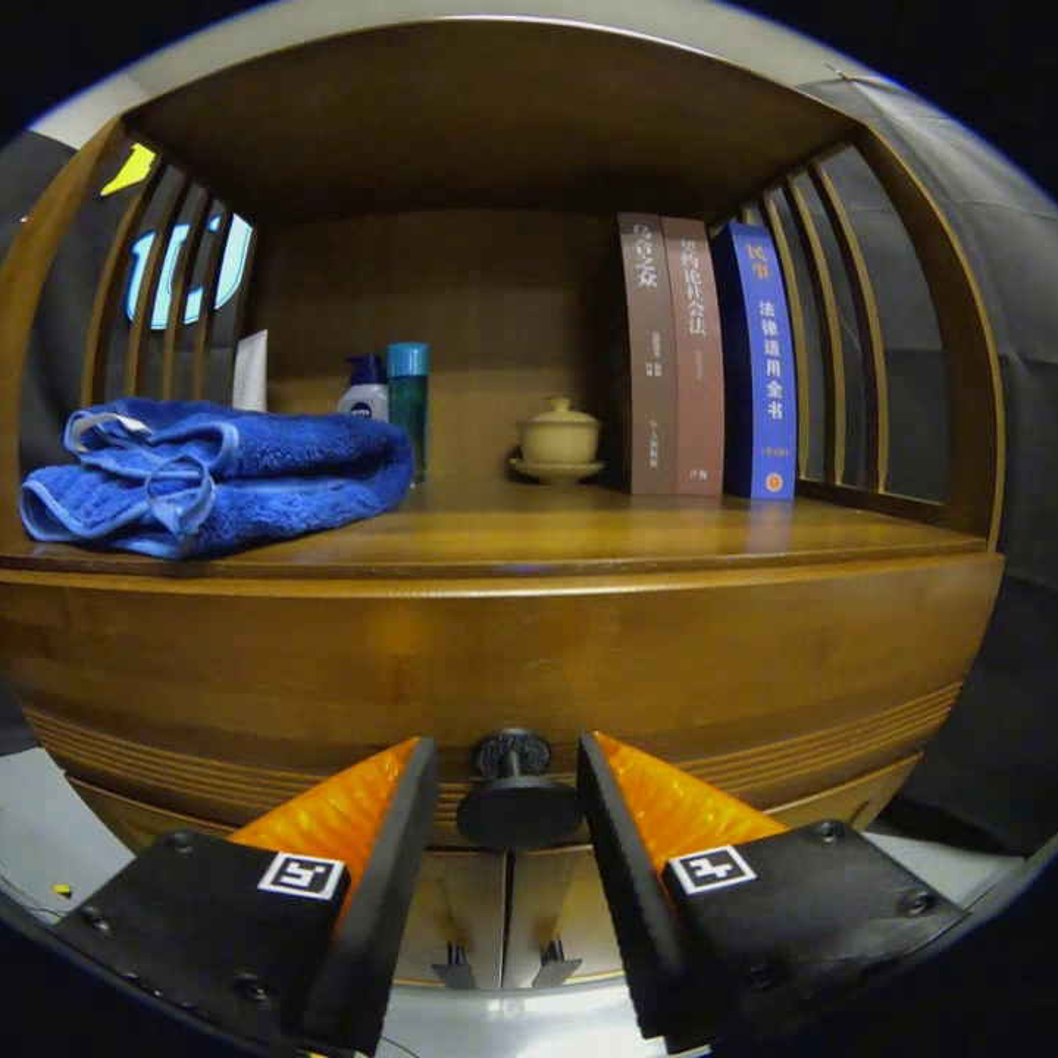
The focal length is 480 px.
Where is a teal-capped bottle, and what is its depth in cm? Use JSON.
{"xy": [407, 404], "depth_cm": 39.9}
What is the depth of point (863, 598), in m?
0.16
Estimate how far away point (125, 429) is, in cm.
18.8
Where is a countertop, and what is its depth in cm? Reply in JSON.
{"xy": [582, 537], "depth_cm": 20.0}
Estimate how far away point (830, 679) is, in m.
0.16
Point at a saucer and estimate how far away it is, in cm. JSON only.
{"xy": [557, 473], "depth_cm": 40.5}
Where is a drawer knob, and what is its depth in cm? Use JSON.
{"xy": [515, 801], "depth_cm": 12.2}
